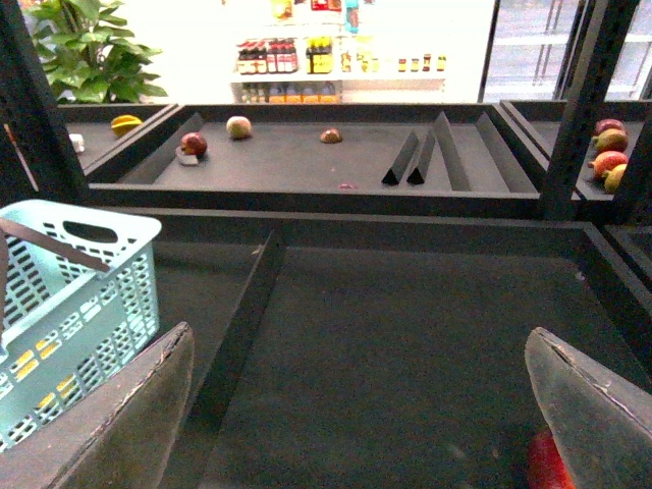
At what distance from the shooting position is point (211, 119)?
1.596m

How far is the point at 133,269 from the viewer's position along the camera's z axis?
20.96 inches

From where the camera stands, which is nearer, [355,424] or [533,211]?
[355,424]

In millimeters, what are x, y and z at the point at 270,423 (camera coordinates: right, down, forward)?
(-72, 223, 517)

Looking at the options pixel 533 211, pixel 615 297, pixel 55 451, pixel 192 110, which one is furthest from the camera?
pixel 192 110

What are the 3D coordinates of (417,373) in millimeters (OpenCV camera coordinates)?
(129, 177, 577)

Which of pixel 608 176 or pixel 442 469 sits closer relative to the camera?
pixel 442 469

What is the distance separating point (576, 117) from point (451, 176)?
427 millimetres

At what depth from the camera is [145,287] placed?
563mm

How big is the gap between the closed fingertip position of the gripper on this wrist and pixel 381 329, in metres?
0.564

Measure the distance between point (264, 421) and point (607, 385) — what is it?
1.649 feet

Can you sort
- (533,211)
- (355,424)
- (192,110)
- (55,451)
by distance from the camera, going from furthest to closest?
(192,110)
(533,211)
(355,424)
(55,451)

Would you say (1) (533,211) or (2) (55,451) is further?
(1) (533,211)

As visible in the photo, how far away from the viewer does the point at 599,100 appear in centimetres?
66.4

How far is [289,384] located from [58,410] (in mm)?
276

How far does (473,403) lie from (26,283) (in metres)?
0.680

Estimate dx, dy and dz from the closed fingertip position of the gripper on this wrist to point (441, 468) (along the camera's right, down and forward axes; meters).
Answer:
(0.125, 0.230, 0.364)

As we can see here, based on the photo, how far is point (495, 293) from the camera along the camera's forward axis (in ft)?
2.335

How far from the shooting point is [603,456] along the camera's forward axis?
76mm

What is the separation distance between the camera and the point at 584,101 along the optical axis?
26.38 inches

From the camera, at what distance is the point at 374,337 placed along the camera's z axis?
2.083 ft

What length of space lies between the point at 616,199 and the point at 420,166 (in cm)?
49.0

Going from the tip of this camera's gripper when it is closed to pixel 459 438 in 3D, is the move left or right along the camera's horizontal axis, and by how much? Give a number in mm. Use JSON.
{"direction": "right", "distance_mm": 156}

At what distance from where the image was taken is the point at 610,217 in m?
0.813

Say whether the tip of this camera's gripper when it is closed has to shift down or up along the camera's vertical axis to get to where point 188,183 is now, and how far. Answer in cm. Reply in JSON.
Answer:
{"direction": "up", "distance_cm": 20.4}

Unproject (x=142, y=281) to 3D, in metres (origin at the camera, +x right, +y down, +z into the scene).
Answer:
(-0.252, 0.044, 0.553)

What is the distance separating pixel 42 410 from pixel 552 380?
511mm
